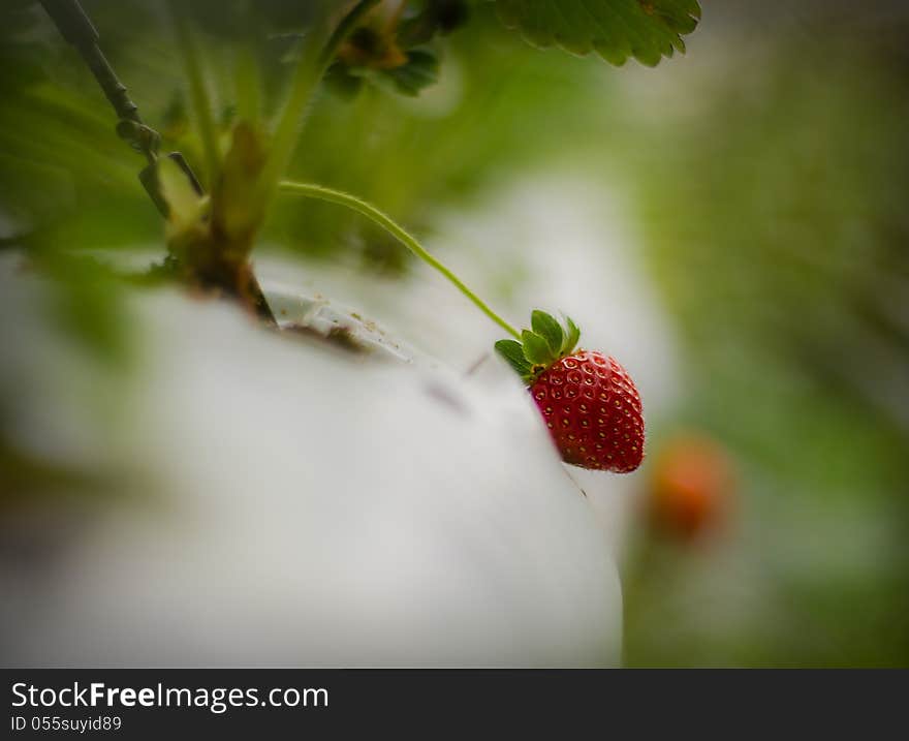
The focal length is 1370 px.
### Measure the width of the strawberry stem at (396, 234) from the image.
0.2 centimetres.

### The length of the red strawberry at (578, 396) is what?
4.0 centimetres.

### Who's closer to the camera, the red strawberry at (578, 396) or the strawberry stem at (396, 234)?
The strawberry stem.

